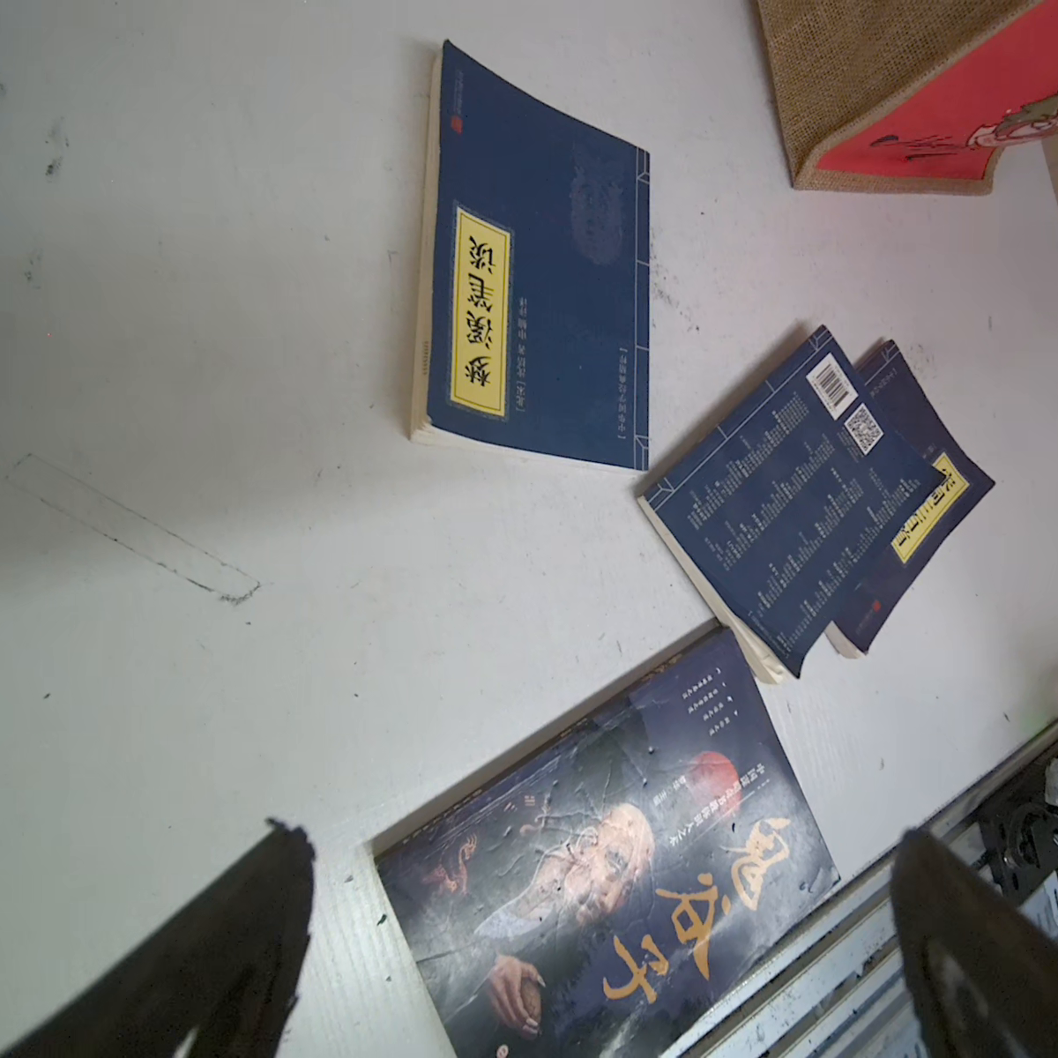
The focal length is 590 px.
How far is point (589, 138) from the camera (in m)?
0.34
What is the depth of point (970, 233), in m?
0.51
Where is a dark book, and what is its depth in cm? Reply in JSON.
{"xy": [591, 894], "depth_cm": 28.2}
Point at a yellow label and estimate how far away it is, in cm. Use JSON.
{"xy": [479, 244], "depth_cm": 29.4}
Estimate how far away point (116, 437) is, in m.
0.23
